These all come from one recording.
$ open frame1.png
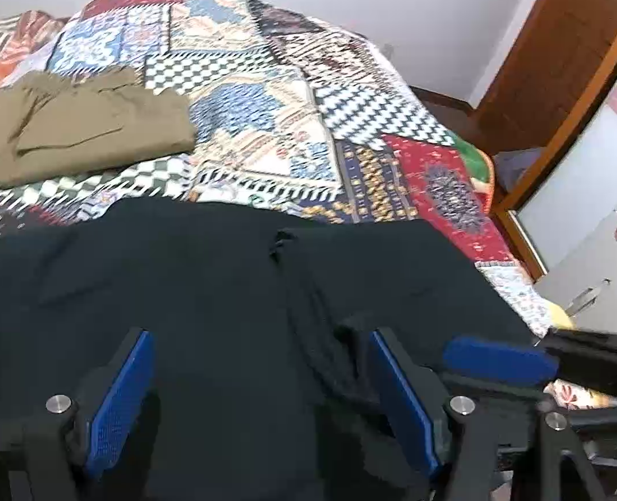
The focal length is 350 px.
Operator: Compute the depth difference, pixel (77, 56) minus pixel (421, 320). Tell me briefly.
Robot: It's 0.180 metres deeper.
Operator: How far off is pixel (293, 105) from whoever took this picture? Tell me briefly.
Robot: It's 0.398 metres away.
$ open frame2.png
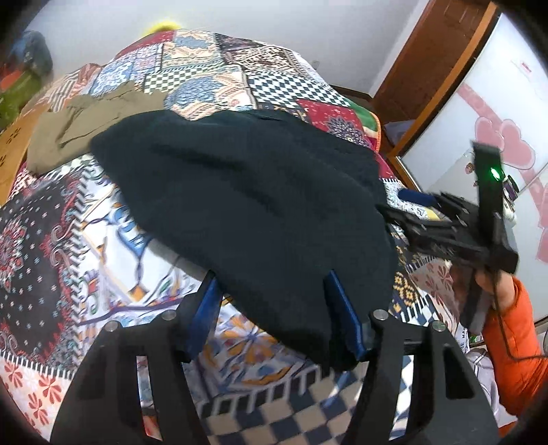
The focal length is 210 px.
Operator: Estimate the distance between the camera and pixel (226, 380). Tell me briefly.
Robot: 0.089 metres, roughly.
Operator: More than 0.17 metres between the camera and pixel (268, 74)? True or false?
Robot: true
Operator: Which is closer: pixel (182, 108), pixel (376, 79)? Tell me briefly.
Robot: Pixel (182, 108), it seems.
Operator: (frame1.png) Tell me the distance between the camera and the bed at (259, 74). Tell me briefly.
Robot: Looks like 0.446 metres.
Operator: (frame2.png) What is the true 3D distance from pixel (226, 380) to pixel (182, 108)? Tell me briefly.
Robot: I get 0.316 metres.
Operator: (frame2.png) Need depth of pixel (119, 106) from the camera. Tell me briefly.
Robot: 0.250 metres.
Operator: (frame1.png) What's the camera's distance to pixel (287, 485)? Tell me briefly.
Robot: Somewhere near 0.146 metres.
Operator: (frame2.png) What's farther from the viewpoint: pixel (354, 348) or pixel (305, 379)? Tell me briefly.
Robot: Pixel (305, 379).
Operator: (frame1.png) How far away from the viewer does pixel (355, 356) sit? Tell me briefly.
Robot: 0.196 metres, roughly.
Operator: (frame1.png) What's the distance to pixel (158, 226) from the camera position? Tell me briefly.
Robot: I'd estimate 0.220 metres.
